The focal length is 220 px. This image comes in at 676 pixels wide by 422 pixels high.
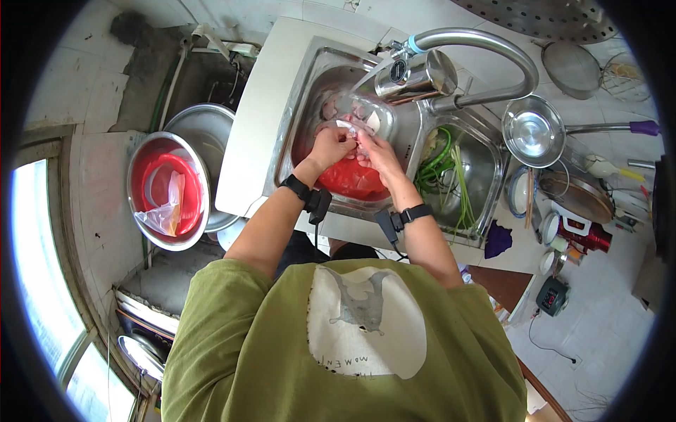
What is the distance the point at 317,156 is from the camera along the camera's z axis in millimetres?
421

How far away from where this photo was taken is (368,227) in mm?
558

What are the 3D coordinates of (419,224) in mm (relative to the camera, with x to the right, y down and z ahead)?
(145, 25, 387)

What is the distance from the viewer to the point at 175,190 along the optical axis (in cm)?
55.1

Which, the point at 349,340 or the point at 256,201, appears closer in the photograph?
the point at 349,340

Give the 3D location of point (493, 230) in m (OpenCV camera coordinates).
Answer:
(0.557, 0.070, 0.653)

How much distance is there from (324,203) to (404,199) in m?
0.16

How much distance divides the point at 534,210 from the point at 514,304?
73.1cm

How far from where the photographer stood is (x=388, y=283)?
29.7cm

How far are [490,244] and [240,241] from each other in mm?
796

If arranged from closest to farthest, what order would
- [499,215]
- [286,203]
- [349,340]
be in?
[349,340]
[286,203]
[499,215]

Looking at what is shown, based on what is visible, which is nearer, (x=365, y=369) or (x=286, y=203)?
(x=365, y=369)

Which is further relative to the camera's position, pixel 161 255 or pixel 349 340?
pixel 161 255

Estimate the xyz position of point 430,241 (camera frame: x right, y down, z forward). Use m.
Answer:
(0.161, 0.056, 0.367)

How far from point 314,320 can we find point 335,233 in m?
0.33

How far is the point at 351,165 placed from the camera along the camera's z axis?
566 millimetres

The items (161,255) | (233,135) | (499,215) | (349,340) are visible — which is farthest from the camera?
(161,255)

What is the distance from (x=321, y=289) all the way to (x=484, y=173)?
0.77 meters

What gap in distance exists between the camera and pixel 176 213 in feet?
2.06

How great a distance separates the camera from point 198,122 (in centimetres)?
63.6

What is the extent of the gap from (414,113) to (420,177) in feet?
0.71

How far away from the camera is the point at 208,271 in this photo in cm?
25.9

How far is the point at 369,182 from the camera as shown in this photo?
545mm
